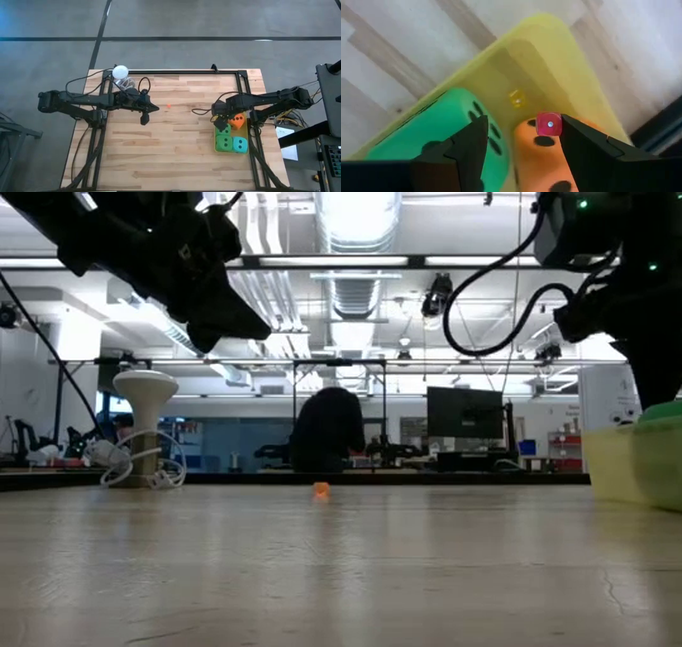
Relative to my fingers, the green die near (432, 128) is on my left.
Relative to my fingers, the tiny red die near (548, 124) is on my right.
Relative to my fingers, the orange die near (541, 159) is on my right.
Centering the tool tip on the tiny yellow die near (515, 99) calls for a sideways translation of 0.2 inches left.
Counting only the direction the gripper points, the tiny yellow die near (515, 99) is ahead of the jaw tips by 3.0 inches.
